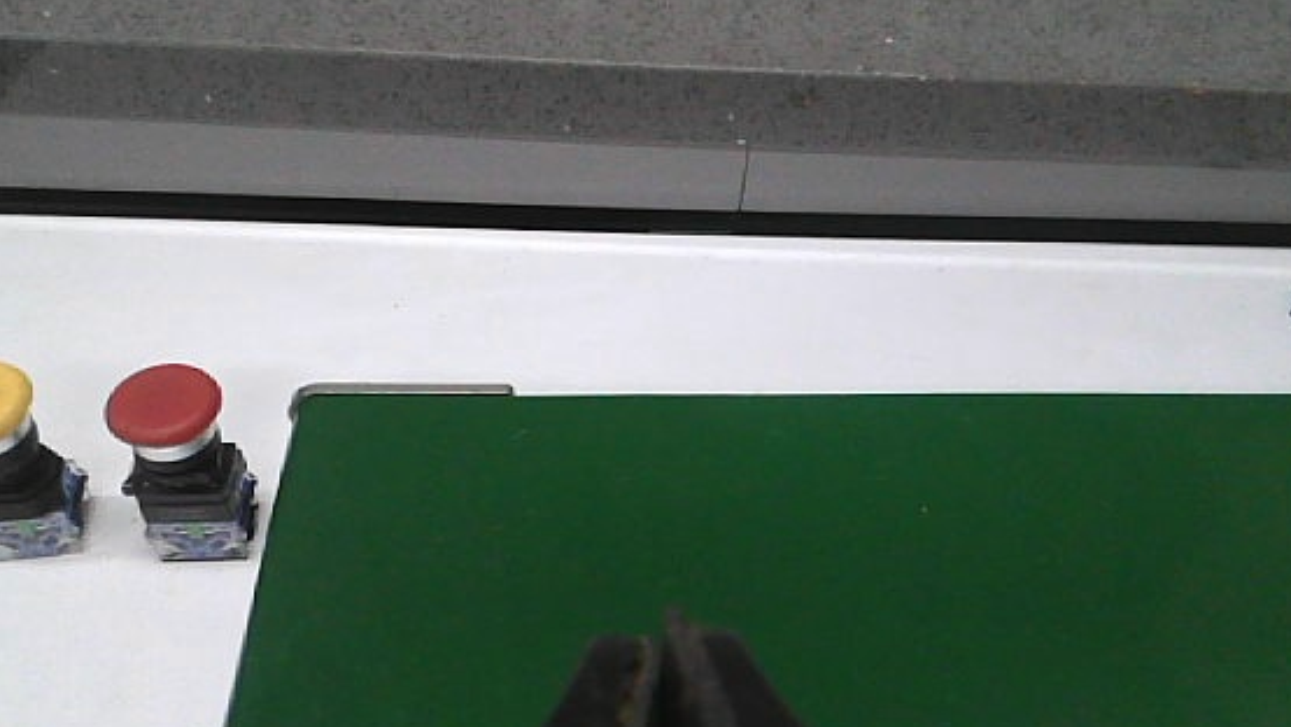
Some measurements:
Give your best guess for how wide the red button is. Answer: I'd put it at 3.8cm.
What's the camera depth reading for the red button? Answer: Looks like 39.9cm.
